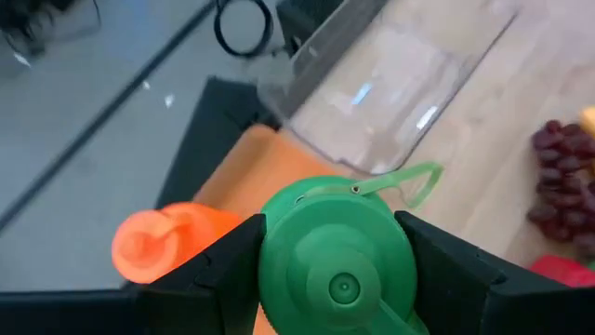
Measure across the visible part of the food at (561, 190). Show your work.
Physical size ≈ 13.3 cm
Opposite edges: (561, 123), (561, 241)
Size in pixels = 241 - 123 = 118 px
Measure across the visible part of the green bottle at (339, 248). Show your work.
Physical size ≈ 4.2 cm
Opposite edges: (261, 248), (411, 248)
Size in pixels = 411 - 261 = 150 px
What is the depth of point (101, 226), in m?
1.318
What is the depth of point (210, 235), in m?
0.229
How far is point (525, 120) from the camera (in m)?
0.362
